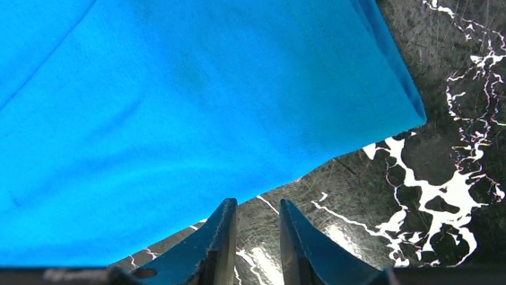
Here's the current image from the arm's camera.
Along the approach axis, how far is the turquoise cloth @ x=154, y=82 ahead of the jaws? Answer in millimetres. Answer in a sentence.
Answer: The remaining forward travel before the fingers are even with the turquoise cloth is 59 millimeters.
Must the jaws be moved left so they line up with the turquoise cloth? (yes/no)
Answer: Yes.
